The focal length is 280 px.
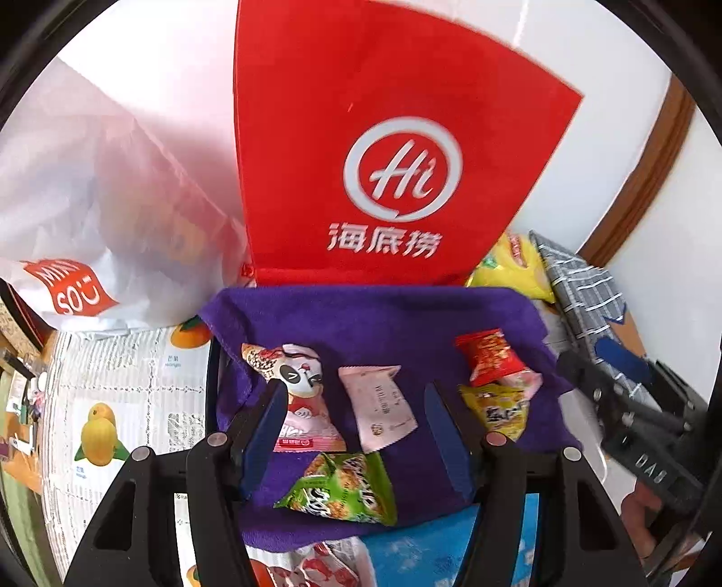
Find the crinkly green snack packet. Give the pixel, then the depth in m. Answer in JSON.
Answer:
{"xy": [343, 488], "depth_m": 0.152}

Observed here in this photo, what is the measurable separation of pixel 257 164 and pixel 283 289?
119 millimetres

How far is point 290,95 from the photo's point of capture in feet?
0.381

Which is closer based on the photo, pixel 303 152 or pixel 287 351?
pixel 303 152

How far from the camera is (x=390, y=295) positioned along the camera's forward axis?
270 mm

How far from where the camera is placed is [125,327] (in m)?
0.206

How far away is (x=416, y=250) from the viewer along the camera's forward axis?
0.236 metres

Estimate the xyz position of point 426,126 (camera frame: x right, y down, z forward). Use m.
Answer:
(0.044, -0.118, 0.142)

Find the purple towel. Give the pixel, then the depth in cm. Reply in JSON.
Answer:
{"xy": [384, 316], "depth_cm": 28.2}

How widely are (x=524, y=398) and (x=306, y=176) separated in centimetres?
24.2

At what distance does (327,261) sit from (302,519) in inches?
8.30

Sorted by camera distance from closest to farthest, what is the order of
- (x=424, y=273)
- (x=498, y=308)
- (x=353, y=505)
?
1. (x=353, y=505)
2. (x=424, y=273)
3. (x=498, y=308)

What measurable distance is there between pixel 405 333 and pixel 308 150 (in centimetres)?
19.5

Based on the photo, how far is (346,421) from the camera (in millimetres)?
221

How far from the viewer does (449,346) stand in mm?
282

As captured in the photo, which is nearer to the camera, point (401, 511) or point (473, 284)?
point (401, 511)

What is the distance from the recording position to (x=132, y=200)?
0.128 meters

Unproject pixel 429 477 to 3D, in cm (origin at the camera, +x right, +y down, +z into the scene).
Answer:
(6.3, 14.1, 20.4)

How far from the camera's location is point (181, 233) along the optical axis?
0.595 feet
